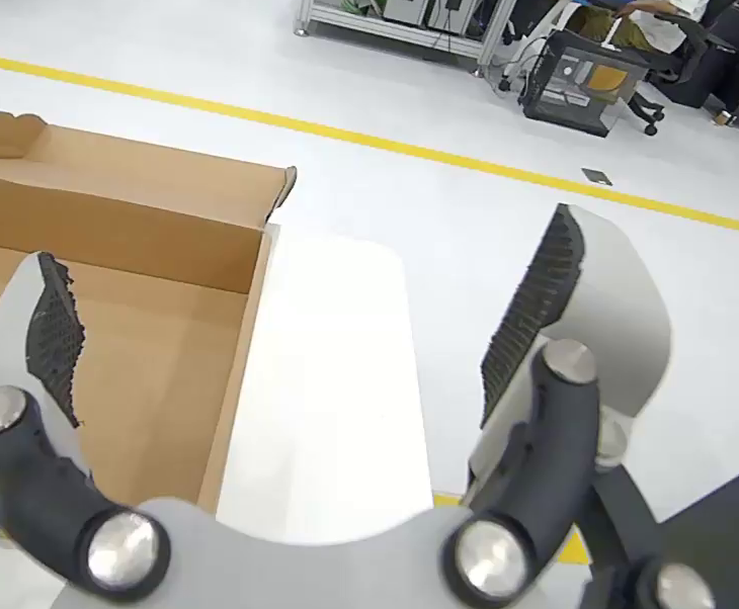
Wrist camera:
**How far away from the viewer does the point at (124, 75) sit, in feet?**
Maybe 6.2 feet.

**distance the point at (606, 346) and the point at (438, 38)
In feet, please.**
Somewhere around 10.5 feet.

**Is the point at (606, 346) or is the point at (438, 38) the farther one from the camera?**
My answer is the point at (438, 38).

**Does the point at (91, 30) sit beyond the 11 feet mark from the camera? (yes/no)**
No

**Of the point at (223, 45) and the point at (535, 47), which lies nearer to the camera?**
Closer: the point at (223, 45)

